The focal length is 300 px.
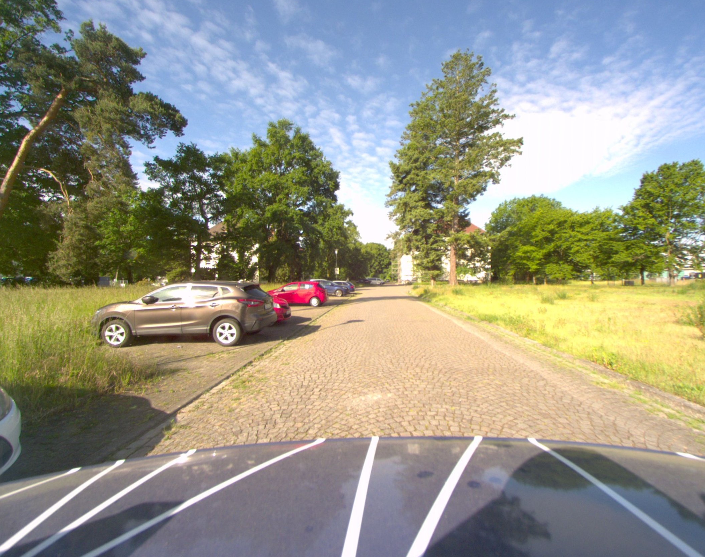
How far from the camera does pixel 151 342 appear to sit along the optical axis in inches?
352

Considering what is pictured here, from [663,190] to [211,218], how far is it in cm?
4601

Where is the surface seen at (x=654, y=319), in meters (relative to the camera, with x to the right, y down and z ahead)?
(10.53, 1.42, 9.76)

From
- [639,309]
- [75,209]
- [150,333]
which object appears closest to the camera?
[150,333]

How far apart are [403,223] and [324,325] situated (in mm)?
30554

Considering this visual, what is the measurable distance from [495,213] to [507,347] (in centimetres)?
6303

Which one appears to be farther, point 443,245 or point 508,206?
point 508,206

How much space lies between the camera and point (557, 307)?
46.8 feet

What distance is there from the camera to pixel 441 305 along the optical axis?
1709 centimetres

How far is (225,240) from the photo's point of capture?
125 feet

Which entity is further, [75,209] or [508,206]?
[508,206]

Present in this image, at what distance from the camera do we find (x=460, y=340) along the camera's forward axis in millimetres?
7763

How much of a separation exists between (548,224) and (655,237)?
496 inches

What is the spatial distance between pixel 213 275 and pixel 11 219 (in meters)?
24.2

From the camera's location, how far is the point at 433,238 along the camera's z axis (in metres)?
38.6

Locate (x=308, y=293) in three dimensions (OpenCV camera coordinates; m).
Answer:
(-2.44, 0.88, 17.89)

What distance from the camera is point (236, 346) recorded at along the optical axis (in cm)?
754

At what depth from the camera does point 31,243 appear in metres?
25.1

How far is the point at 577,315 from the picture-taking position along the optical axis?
11.0 metres

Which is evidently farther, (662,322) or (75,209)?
(75,209)

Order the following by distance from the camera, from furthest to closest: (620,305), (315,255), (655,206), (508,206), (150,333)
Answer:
(508,206) → (315,255) → (655,206) → (620,305) → (150,333)

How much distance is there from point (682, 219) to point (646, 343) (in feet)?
92.0

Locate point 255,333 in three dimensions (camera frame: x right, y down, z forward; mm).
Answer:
(-2309, 1336, 7605)
